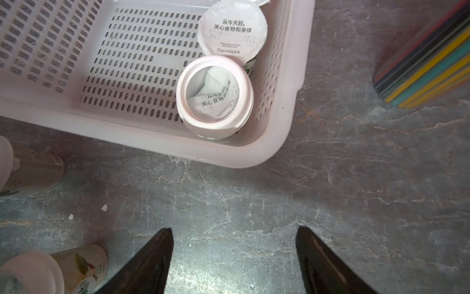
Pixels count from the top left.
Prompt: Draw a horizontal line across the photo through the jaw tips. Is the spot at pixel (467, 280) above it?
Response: No

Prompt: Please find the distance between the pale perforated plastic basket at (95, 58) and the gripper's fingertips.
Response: 337 mm

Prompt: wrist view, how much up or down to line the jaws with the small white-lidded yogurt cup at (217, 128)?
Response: 38 mm up

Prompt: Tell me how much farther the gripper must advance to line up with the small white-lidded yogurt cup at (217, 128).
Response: 66 mm

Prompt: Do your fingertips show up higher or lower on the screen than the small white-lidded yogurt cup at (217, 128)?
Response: Lower

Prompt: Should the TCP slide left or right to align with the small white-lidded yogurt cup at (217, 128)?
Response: Left

